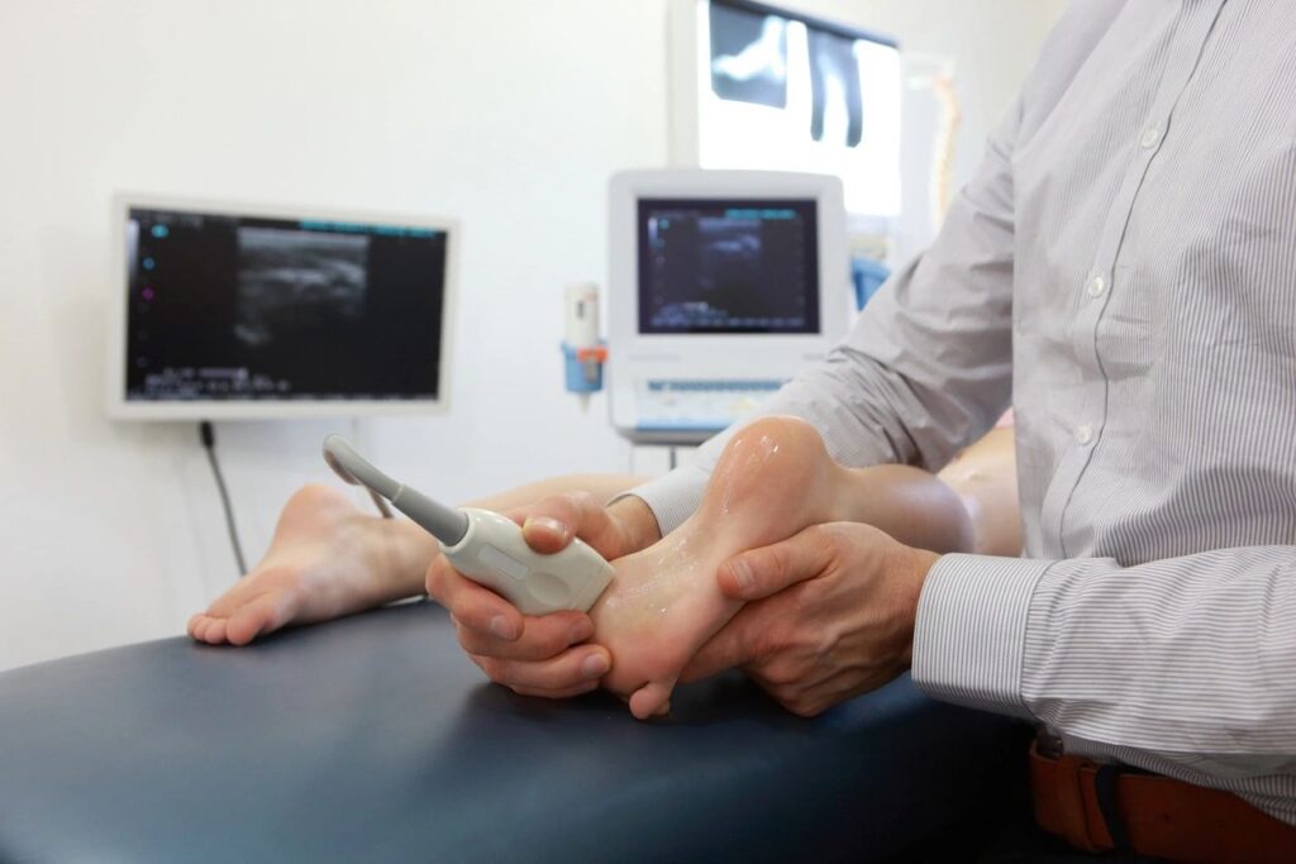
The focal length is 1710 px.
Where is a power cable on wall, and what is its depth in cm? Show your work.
Location: (223, 491)
Edge pixels: (204, 420), (243, 574)
Size in pixels = √((243 − 204)² + (574 − 420)²) = 159 px
Real size ≈ 19.2 cm
Distance = focal length × real size / size in pixels = 1710 × 19.2 / 159 = 206.5 cm
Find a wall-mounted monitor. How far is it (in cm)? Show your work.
Location: (276, 313)
Edge pixels: (115, 313), (449, 313)
Size in pixels = 449 − 115 = 334 px
Real size ≈ 40.0 cm
Distance = focal length × real size / size in pixels = 1710 × 40.0 / 334 = 204.8 cm
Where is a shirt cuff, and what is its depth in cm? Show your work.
Location: (975, 631)
Edge pixels: (966, 705), (985, 555)
Size in pixels = √((985 − 966)² + (705 − 555)²) = 151 px
Real size ≈ 9.0 cm
Distance = focal length × real size / size in pixels = 1710 × 9.0 / 151 = 101.9 cm
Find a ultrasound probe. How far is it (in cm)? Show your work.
Location: (485, 542)
Edge pixels: (324, 456), (596, 598)
Size in pixels = √((596 − 324)² + (598 − 456)²) = 307 px
Real size ≈ 17.9 cm
Distance = focal length × real size / size in pixels = 1710 × 17.9 / 307 = 99.7 cm
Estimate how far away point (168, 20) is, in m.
2.02
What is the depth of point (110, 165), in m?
1.96
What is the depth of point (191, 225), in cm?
194.4
